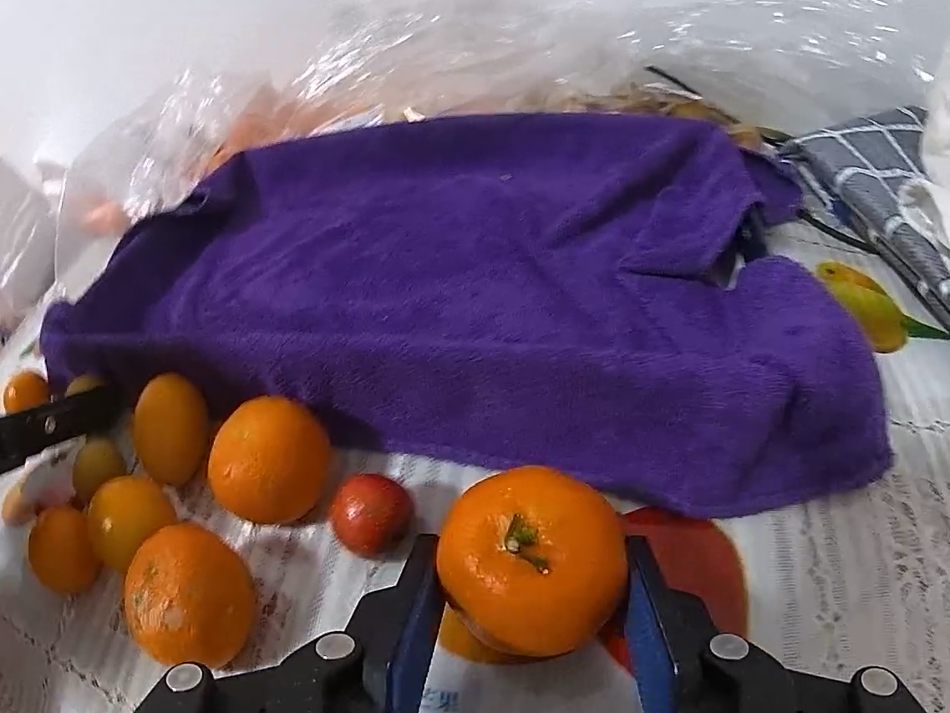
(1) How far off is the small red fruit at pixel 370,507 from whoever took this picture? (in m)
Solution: 0.126 m
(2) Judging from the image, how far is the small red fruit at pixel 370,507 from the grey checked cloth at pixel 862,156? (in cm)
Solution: 29.3 cm
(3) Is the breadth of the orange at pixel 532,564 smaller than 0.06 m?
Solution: yes
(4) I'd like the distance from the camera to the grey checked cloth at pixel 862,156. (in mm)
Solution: 214 mm
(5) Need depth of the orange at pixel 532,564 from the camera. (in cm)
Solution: 9.4 cm
